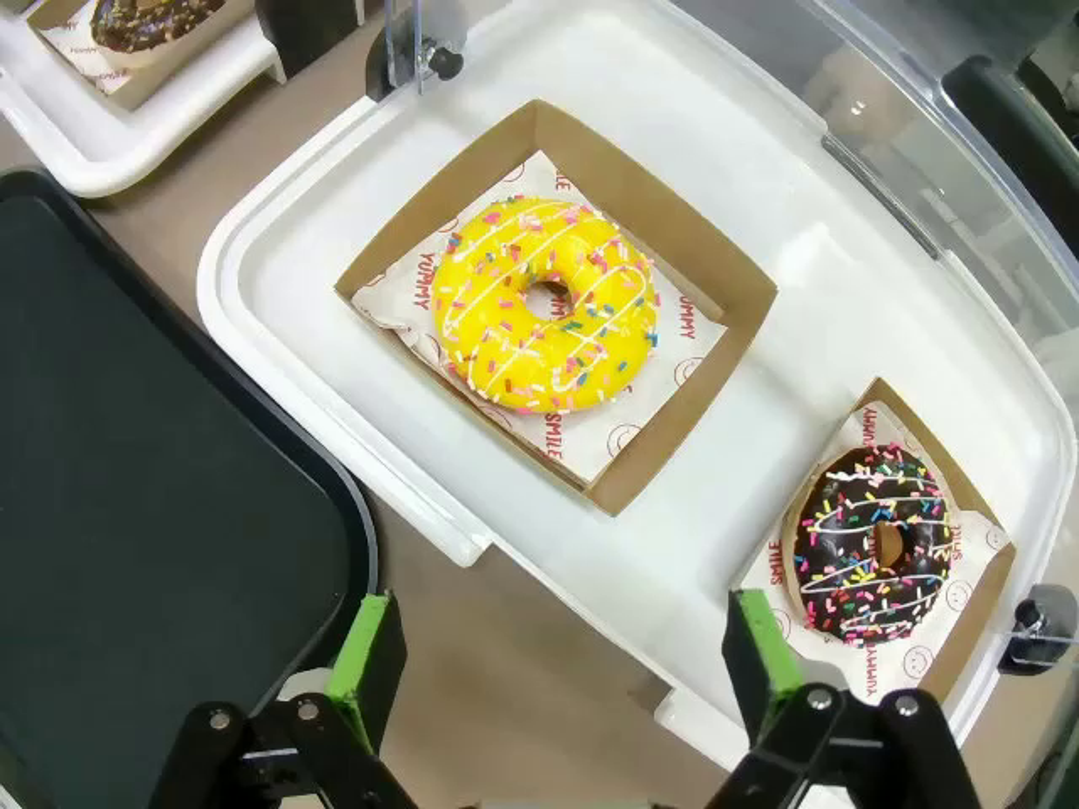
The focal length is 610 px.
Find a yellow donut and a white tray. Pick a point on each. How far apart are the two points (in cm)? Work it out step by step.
Yellow donut: at (530, 363), depth ≈ 22.1 cm
White tray: at (628, 66), depth ≈ 30.3 cm
Offset across the image ≈ 18.7 cm
Depth offset = 30.3 − 22.1 = 8.2 cm
Straight-line distance = √(offset across the image² + depth offset²) = √(18.7² + 8.2²) = 20.4 cm
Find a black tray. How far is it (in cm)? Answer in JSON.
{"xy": [189, 557], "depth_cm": 23.0}
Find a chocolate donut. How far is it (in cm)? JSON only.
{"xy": [867, 551], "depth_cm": 23.0}
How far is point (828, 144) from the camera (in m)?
0.29
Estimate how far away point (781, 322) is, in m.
0.28
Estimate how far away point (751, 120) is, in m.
0.31
